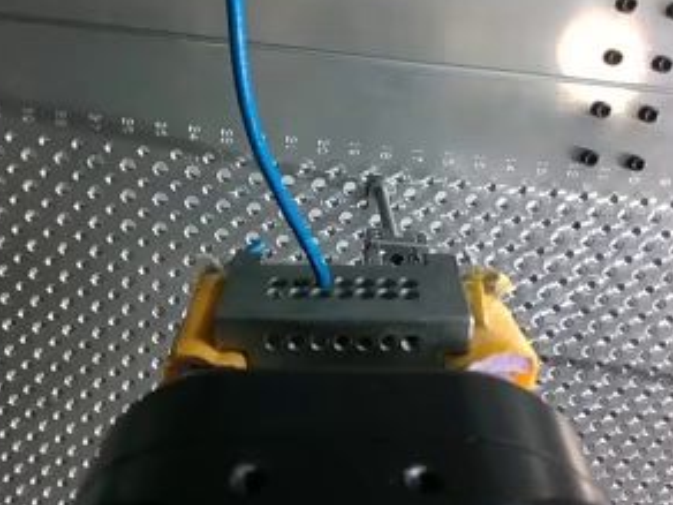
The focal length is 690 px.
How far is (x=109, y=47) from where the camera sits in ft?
1.336

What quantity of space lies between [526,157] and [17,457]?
1.382 ft

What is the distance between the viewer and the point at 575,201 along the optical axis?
44.5 cm

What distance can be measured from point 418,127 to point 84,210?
21.9 centimetres

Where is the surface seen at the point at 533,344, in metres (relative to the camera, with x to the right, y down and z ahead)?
(0.139, 0.065, 0.485)

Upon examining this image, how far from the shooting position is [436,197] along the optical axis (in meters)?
0.444

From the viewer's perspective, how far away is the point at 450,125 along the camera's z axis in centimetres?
42.6

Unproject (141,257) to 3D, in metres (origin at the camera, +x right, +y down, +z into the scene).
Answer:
(-0.128, 0.003, 0.455)

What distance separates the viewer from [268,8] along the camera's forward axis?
400 mm

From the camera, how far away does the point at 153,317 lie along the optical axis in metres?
0.472

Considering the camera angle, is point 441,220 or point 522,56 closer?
point 522,56

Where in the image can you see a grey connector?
(339, 284)

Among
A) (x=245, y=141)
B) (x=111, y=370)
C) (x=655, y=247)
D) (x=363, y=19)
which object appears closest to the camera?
(x=363, y=19)

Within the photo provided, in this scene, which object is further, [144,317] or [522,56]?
[144,317]

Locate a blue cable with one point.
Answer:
(247,109)

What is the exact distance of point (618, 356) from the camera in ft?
1.602

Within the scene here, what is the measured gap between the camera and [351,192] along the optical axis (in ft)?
1.448

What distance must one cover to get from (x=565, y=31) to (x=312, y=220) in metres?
0.190

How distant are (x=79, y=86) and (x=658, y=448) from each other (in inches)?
18.71
